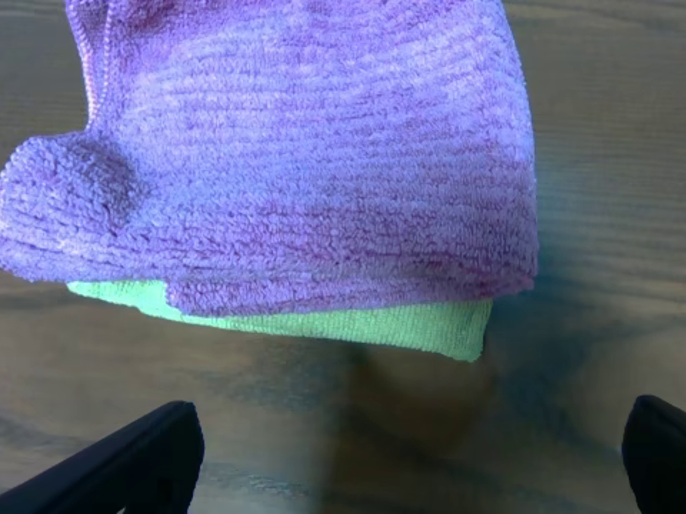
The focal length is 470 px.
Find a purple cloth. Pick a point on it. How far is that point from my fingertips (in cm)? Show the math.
Where the fingertips would meet: at (398, 422), depth ≈ 9.5 cm
Purple cloth: at (293, 172), depth ≈ 15.1 cm
Forward = object depth - fingertip depth = 15.1 - 9.5 = 5.6 cm
Right of the fingertips ≈ -3.4 cm
Down from the fingertips ≈ -6.2 cm
Distance = √(forward² + right² + down²) = √(5.6² + (-3.4)² + (-6.2)²) = 9.0 cm
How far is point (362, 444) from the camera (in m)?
0.179
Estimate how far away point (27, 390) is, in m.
0.191
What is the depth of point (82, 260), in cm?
12.2
